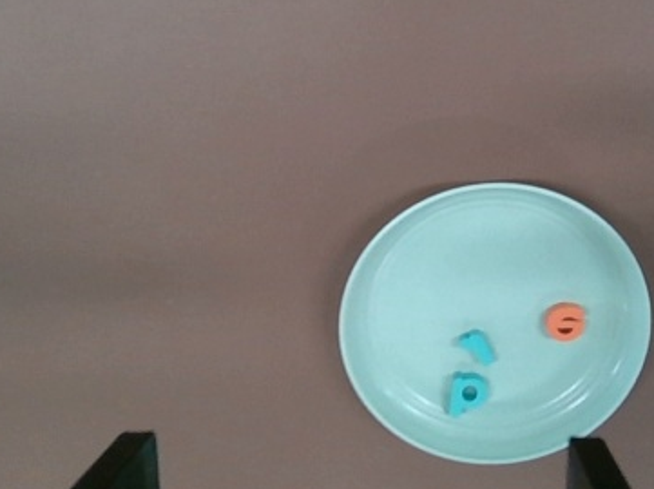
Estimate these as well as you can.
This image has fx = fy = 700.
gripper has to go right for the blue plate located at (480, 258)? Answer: Yes.
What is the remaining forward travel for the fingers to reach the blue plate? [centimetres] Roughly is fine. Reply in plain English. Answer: Looks like 29 cm.
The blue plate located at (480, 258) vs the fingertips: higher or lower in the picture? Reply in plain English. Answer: In the picture, the blue plate located at (480, 258) appears higher than the fingertips.
